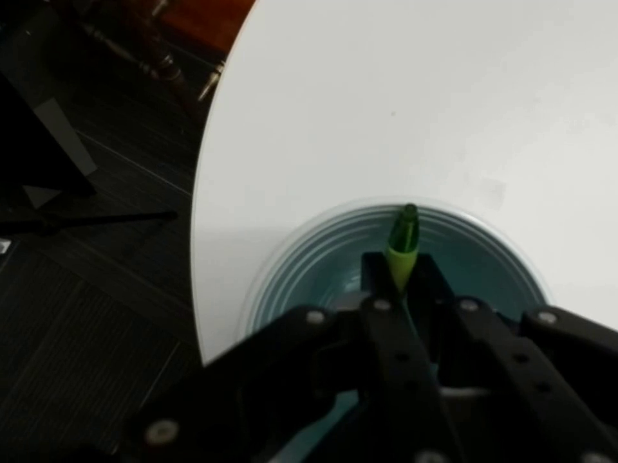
**Question:** Looking at this photo, would you say the point at column 503, row 22 is nearer to the camera than the point at column 532, row 299?
**Answer:** No.

**Question:** what is distance of the point at column 398, row 143 to the camera
[cm] Number only.
**Answer:** 26.8

**Question:** Going by depth from the camera, is the point at column 496, row 67 the nearer one relative to the point at column 114, row 27?
**Answer:** Yes.

**Question:** How far does the point at column 274, row 153 sit from the point at column 398, row 143? [cm] Number only.
**Answer:** 7.1

**Question:** What's the distance to the point at column 274, row 153 from the camera position? [cm] Number only.
**Answer:** 27.4

**Question:** Camera-to-point at column 515, row 36 range? [cm] Number only.
**Answer:** 27.1

